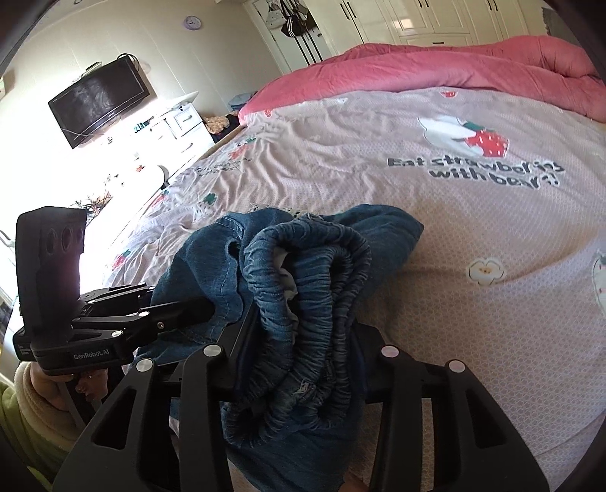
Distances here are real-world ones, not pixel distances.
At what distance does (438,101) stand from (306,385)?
53.1 centimetres

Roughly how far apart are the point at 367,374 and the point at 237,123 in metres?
1.985

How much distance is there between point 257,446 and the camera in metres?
0.080

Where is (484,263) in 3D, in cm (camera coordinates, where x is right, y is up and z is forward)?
(14.2, -1.1, 13.8)

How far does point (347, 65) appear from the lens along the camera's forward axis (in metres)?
0.557

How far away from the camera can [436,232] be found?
0.180 meters

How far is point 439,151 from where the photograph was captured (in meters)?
0.254

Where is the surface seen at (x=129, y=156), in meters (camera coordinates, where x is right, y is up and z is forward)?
(-1.164, 0.633, 1.165)

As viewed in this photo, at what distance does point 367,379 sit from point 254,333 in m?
0.048

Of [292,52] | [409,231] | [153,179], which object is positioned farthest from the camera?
[292,52]

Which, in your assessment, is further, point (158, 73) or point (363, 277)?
point (158, 73)

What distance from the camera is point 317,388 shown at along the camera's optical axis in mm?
86

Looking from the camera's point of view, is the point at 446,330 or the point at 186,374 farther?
the point at 446,330

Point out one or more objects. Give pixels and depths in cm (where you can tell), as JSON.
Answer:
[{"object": "wall TV", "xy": [98, 100]}, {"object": "elastic waistband", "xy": [314, 287], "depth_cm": 9.0}]

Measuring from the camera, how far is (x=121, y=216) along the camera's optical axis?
1112 mm

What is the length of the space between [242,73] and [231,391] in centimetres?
305.5

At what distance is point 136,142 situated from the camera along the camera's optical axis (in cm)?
114.9

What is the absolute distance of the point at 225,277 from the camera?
14.5 cm
